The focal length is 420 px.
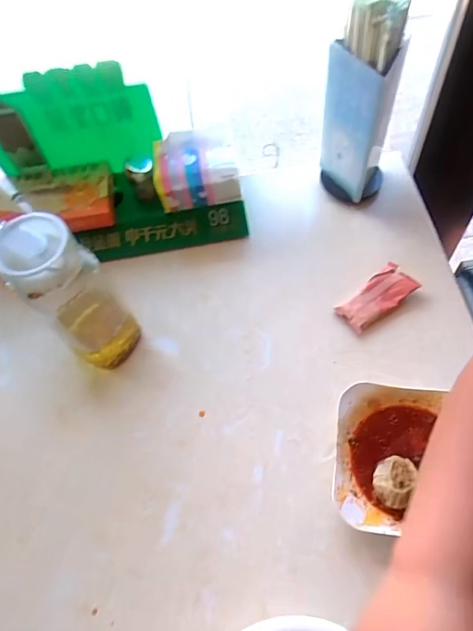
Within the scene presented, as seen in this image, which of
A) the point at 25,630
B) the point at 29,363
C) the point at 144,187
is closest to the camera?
the point at 25,630

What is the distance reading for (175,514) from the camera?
469 mm

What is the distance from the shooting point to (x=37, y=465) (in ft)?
1.644

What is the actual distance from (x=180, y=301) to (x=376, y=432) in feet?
1.037

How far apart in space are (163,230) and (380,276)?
32.5cm

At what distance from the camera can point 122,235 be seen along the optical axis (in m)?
0.656

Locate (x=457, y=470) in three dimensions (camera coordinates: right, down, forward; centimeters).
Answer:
(15.1, 10.6, 26.7)

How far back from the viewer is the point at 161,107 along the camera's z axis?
6.084 feet

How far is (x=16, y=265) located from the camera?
409 mm

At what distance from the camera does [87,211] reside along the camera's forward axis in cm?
63.6

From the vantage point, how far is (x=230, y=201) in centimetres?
64.3

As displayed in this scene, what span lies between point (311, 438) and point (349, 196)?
0.381m

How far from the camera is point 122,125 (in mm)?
634

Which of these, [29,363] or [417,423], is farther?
[29,363]

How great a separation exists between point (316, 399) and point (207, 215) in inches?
12.66

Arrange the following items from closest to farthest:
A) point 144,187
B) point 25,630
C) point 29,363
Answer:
1. point 25,630
2. point 29,363
3. point 144,187

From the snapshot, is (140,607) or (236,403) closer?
(140,607)

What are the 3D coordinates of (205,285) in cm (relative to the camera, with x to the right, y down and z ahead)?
(-4.2, -4.1, 61.8)

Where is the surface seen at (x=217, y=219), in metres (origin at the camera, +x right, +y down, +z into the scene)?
(-0.027, -0.142, 0.655)

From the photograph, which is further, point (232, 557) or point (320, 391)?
point (320, 391)

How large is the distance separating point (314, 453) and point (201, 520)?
0.153 m

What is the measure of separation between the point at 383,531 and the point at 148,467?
0.277 m

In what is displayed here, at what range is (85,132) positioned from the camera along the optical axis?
0.632 meters
